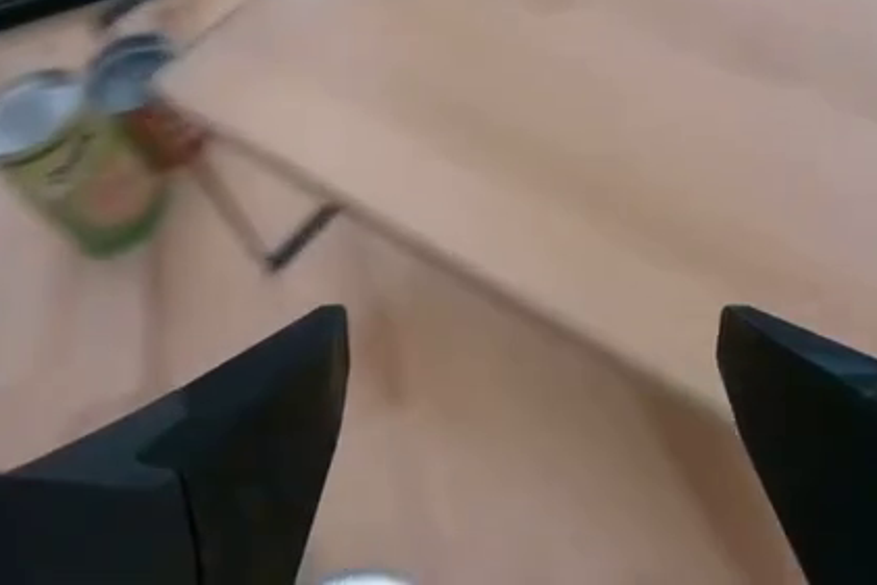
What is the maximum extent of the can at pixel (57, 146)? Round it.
11 cm.
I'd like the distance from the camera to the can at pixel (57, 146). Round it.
36 cm.
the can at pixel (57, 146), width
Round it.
6 cm.
